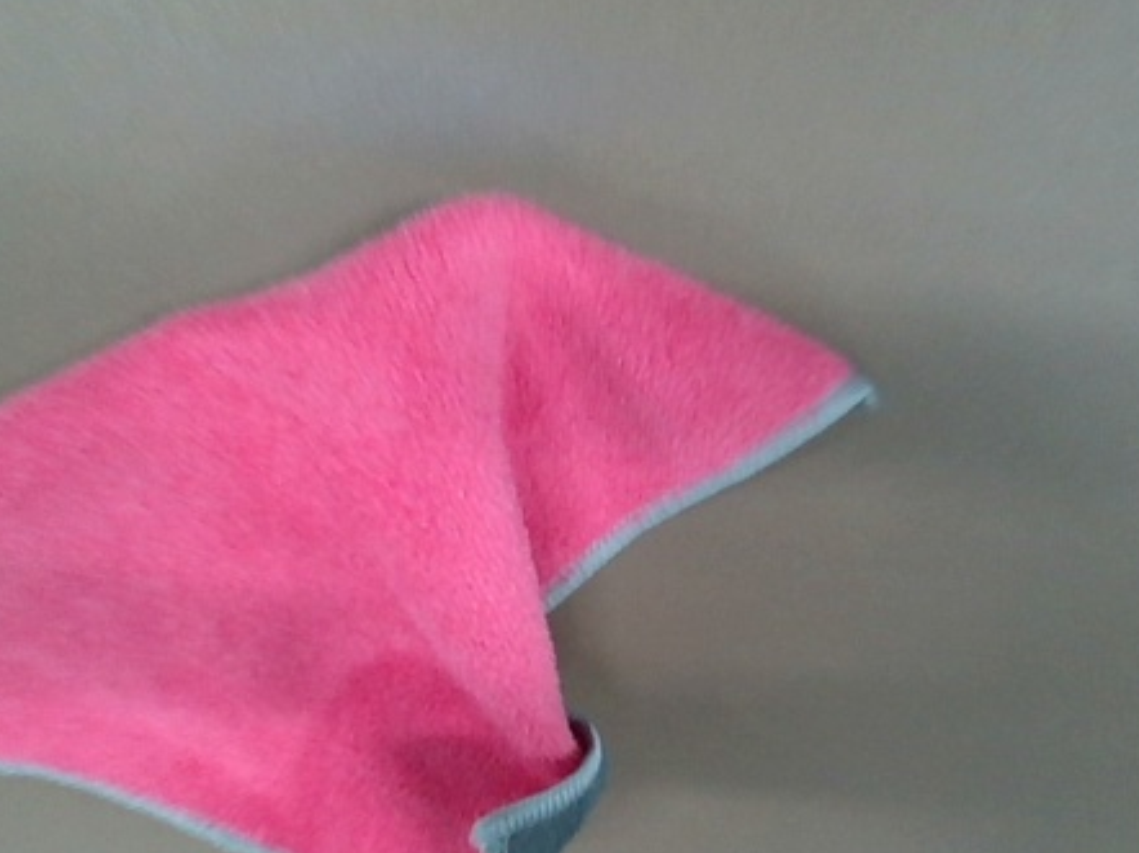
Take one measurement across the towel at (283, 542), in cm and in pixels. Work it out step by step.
True size ≈ 15.9 cm
Edges: (44, 381), (602, 757)
Size in pixels = sqrt((602 - 44)^2 + (757 - 381)^2) = 673 px
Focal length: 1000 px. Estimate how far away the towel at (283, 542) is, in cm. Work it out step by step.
Depth = focal length * true size / size in pixels = 1000 * 15.9 / 673 = 23.6 cm
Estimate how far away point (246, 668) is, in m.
0.258
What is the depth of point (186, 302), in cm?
23.1
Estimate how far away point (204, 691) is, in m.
0.262
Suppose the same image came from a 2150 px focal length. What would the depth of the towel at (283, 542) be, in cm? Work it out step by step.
Depth = focal length * true size / size in pixels = 2150 * 15.9 / 673 = 50.8 cm
